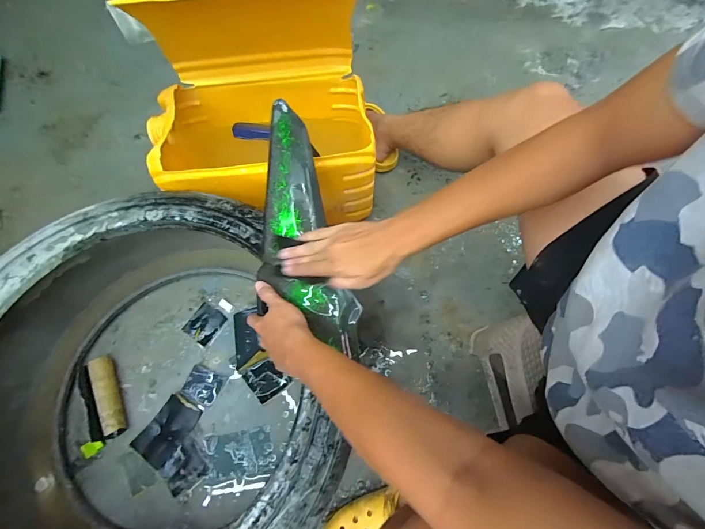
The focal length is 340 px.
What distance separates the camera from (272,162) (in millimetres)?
508

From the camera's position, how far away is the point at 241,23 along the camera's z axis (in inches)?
23.14

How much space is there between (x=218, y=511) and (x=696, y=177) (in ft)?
2.399

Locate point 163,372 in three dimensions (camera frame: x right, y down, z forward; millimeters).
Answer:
(-366, 210, 659)

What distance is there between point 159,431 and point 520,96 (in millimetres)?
812

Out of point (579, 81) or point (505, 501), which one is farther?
point (579, 81)

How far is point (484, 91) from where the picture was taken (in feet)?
3.194

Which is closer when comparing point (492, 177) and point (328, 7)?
point (492, 177)

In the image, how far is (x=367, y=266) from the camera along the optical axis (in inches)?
16.45

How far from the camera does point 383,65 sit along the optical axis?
1.007 metres

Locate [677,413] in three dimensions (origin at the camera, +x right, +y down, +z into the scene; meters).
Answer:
(0.177, 0.081, 0.185)

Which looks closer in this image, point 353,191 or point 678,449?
point 678,449

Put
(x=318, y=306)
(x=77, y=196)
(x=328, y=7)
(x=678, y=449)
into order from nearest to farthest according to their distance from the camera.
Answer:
(x=678, y=449) < (x=318, y=306) < (x=328, y=7) < (x=77, y=196)

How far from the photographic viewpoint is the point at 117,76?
1002 mm

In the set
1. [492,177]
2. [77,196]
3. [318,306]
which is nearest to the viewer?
[492,177]

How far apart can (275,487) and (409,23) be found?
128.4 cm

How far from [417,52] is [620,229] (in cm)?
99.3

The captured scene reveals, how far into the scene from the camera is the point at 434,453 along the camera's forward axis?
22.8 centimetres

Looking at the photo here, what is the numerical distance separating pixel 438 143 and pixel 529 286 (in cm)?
31.0

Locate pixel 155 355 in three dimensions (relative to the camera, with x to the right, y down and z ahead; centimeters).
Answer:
(-39.1, 18.1, 67.2)

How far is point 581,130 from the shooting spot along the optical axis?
0.301 metres

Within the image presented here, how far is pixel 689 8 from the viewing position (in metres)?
1.085

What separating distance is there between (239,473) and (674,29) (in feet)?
5.548
